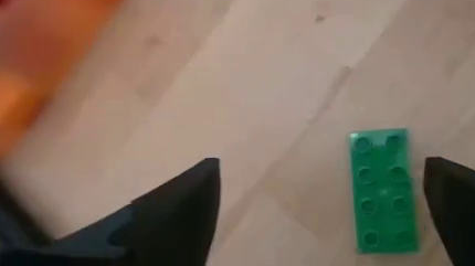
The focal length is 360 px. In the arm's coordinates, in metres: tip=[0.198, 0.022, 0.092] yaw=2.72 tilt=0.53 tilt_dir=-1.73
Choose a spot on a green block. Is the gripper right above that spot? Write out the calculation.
Green block: pixel (382, 190)
Where the gripper would land: (331, 174)
Error right in the picture ≈ 0.027 m
Error up in the picture ≈ -0.007 m
Picture right, in the arm's axes = (cos(yaw), sin(yaw)) = (cos(2.72), sin(2.72)) = (-0.912, 0.409)
Picture up, in the arm's axes = (-sin(yaw), cos(yaw)) = (-0.409, -0.912)
Move = error right × picture right + error up × picture up = 0.027 × (-0.912, 0.409) + (-0.007) × (-0.409, -0.912) = (-0.022, 0.017) m
Target = tip + move = (0.198, 0.022) + (-0.022, 0.017) = (0.176, 0.039) m
Distance to move = √((-0.022)² + 0.017²) = 0.028 m
Lined up (within 0.02 m)? 0.028 ≥ 0.02, so no
